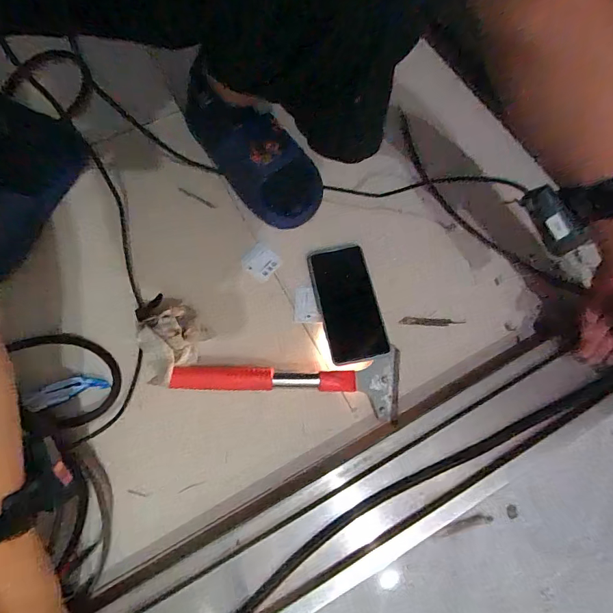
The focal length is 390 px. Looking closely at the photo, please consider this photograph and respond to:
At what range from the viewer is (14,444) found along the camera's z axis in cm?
32.0

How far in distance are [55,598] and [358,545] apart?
282mm

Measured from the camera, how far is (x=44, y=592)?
333 mm

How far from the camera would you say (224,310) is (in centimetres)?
55.6

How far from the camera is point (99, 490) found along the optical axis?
0.46m

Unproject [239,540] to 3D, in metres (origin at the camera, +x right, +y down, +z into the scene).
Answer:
(-0.072, 0.254, 0.426)

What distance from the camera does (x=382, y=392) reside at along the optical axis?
505mm

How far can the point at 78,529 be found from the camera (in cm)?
43.3

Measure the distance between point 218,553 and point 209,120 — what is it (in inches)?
22.69

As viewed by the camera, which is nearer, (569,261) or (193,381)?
(193,381)

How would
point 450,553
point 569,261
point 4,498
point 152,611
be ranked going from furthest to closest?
point 569,261 > point 450,553 > point 152,611 > point 4,498

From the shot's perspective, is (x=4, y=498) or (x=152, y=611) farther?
(x=152, y=611)

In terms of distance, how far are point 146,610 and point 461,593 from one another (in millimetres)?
328

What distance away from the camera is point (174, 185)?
639mm

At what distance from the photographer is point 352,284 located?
21.69 inches

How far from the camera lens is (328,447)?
18.84 inches

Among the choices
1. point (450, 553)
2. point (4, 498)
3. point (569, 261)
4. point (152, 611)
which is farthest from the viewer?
point (569, 261)

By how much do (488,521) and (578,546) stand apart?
4.11 inches

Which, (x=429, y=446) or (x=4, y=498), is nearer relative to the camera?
(x=4, y=498)

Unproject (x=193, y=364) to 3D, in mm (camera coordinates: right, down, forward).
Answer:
(-146, 76, 509)

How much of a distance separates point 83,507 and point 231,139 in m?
0.52

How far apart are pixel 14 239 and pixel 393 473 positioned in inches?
24.00

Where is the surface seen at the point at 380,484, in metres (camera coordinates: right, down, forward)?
(0.084, 0.204, 0.449)
